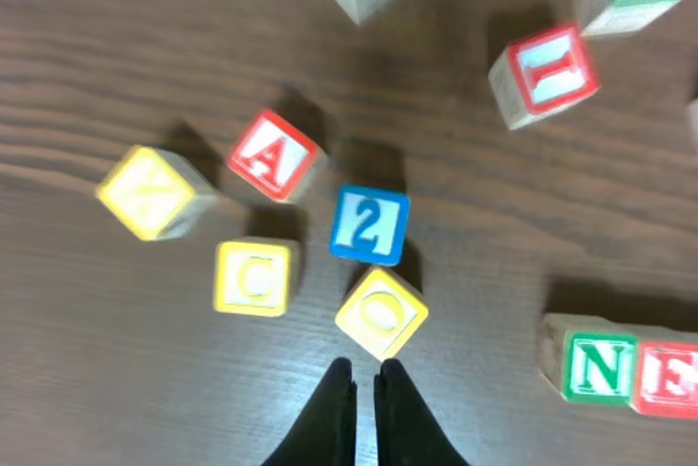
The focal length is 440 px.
Operator: How much jaw opening does the yellow cube at 383,310 require?
(A) 0.031m
(B) 0.070m
(C) 0.105m
(D) 0.046m
Robot: A
Operator: What's the z-distance of the block at 543,79 from the camera?
(A) 0.093m
(B) 0.178m
Robot: B
